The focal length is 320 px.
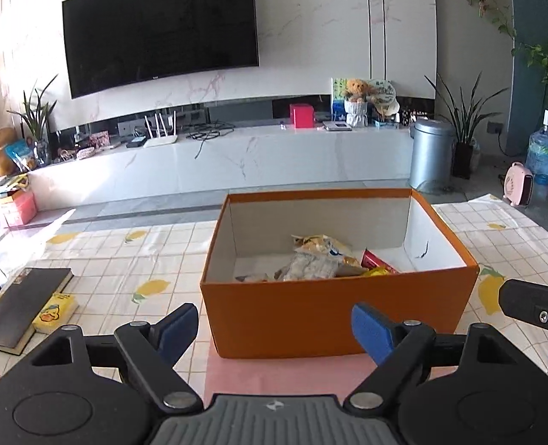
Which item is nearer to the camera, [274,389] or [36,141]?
[274,389]

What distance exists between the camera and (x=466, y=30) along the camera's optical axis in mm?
1592

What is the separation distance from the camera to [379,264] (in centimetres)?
42.1

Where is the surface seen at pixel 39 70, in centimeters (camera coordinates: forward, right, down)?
(149.0, -155.6, -102.6)

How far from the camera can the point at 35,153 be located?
1629 mm

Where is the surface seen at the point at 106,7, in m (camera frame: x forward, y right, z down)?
(1.335, -0.969, -1.259)

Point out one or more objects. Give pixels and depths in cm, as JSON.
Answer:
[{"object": "dark television", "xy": [161, 25], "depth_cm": 144.7}, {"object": "dark book", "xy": [24, 307], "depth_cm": 38.8}, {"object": "pink mat", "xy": [273, 373], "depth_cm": 32.1}, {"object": "small yellow packet", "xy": [54, 313], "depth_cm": 37.4}]

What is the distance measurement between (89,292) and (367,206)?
1.539 feet

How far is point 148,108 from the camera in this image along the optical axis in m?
1.780

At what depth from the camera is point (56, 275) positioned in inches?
18.38

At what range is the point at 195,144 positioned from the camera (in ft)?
5.491

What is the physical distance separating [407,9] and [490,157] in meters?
1.318

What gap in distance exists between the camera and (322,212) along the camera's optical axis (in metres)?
0.479

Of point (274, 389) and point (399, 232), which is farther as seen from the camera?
point (399, 232)

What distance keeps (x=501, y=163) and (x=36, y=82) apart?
3498 mm

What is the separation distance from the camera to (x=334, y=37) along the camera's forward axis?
5.372ft

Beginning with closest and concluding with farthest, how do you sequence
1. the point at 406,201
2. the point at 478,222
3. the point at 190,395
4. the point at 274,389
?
the point at 190,395, the point at 274,389, the point at 406,201, the point at 478,222

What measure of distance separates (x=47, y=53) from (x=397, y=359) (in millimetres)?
2341
